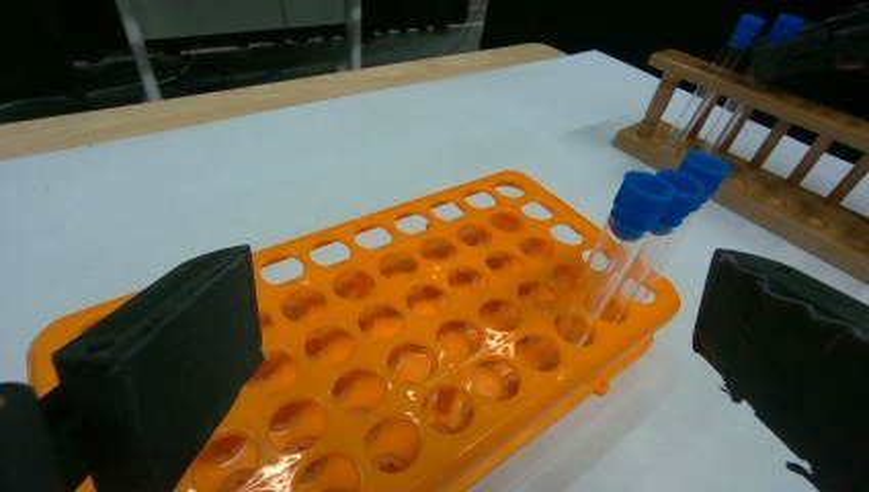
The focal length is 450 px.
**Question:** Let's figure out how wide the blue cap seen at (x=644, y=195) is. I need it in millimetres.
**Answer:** 14 mm.

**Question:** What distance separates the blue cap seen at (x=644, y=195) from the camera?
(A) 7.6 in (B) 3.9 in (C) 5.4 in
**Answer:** C

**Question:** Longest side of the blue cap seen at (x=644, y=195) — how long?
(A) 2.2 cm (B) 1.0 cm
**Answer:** A

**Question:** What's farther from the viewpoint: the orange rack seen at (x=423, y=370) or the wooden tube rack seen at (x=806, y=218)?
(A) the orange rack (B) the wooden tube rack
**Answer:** B

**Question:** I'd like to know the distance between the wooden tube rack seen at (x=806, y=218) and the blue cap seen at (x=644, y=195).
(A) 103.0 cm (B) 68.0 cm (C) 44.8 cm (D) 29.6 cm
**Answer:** D

